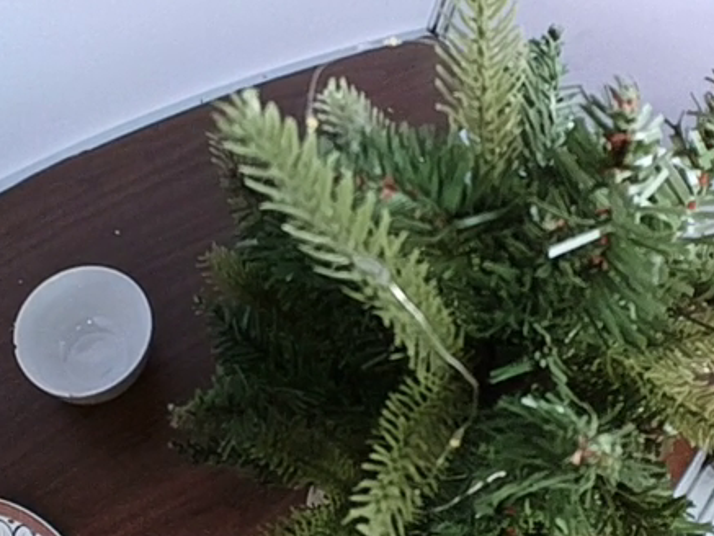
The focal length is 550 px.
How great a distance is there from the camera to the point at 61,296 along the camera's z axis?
41.6cm

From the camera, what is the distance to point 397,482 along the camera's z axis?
0.345 ft

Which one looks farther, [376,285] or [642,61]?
[642,61]

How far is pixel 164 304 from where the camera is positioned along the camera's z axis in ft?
1.606

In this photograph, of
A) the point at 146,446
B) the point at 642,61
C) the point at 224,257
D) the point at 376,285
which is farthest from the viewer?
the point at 642,61

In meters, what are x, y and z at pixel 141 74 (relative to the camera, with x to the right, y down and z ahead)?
(-0.258, -0.237, 0.603)

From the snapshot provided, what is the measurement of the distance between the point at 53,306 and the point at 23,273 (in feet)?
0.341

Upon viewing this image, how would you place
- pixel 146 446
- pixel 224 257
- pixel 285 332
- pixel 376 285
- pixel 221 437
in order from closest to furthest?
1. pixel 376 285
2. pixel 221 437
3. pixel 285 332
4. pixel 224 257
5. pixel 146 446

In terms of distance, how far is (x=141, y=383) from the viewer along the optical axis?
441mm

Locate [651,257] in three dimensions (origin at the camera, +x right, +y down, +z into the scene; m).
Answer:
(0.059, -0.003, 0.101)

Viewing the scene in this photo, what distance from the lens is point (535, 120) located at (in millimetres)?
158

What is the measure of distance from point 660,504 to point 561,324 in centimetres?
5.4

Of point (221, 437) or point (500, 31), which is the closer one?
point (500, 31)

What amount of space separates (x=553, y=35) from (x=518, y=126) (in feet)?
0.182

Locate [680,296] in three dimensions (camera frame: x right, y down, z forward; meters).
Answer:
(0.091, 0.006, 0.137)

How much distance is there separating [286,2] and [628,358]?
67.4cm

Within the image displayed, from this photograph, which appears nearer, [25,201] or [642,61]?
[25,201]

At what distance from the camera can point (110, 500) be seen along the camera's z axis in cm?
37.8

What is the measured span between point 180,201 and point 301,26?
330 mm

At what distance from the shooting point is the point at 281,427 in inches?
6.51

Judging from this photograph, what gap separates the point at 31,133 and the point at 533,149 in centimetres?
59.0

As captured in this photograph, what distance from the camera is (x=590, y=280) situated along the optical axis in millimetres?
111

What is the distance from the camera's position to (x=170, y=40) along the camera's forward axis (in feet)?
1.959
